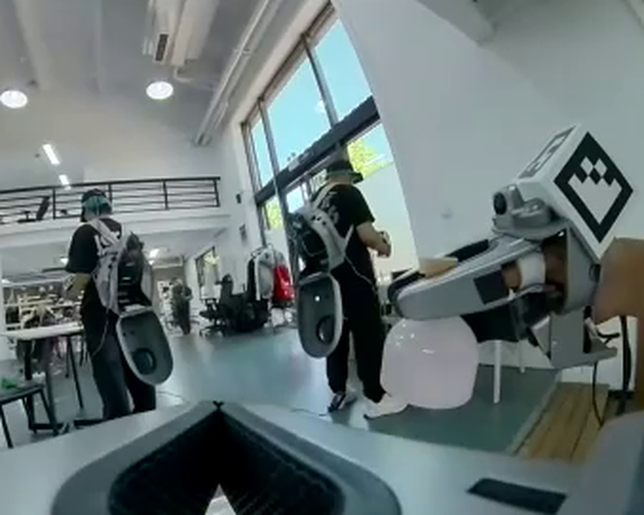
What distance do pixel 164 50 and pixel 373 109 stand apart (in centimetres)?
308.4

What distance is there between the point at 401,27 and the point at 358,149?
148.9cm

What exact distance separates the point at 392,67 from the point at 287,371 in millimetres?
3090

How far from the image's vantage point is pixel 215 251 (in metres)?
5.83

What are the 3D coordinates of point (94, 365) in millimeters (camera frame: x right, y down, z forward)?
(-1221, 630, 1188)

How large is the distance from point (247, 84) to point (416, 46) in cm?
334.1

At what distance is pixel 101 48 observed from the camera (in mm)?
3434

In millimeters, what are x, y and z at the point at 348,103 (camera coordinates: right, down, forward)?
(423, -1954, 3554)

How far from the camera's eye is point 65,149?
425.7 cm

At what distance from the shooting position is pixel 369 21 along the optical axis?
8.667ft

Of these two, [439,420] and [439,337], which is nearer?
[439,337]

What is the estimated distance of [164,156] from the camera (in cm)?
532.5

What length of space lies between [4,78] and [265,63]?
5298 millimetres

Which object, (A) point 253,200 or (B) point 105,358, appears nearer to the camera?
(B) point 105,358

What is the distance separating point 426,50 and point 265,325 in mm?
4688

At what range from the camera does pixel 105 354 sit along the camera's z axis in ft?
3.95

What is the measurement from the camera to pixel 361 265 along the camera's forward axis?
1.70 m

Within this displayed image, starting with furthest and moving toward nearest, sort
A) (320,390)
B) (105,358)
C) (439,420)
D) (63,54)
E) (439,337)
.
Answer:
(63,54), (320,390), (439,420), (105,358), (439,337)

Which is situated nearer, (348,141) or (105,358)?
(105,358)

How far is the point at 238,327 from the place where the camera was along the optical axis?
5043 millimetres

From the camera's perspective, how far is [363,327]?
1.70 meters

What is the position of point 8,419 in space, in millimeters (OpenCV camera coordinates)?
(-2346, 1360, 1177)

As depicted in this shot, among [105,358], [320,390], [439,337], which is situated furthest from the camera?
[320,390]
